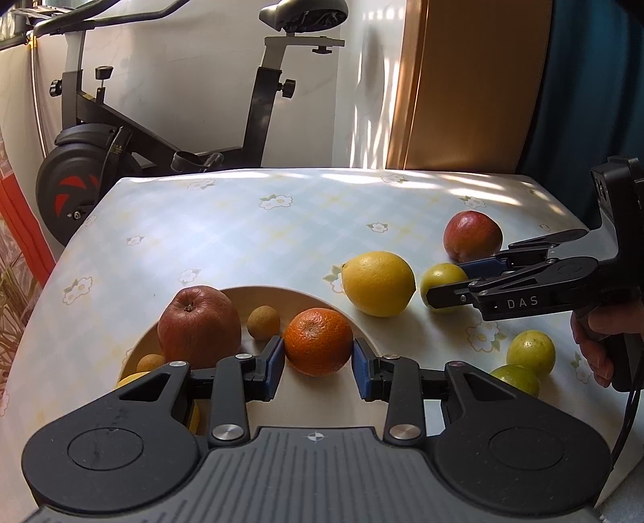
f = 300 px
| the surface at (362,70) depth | 66.6 cm |
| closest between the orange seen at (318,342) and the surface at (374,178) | the orange seen at (318,342) |
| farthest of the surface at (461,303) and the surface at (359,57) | the surface at (359,57) |
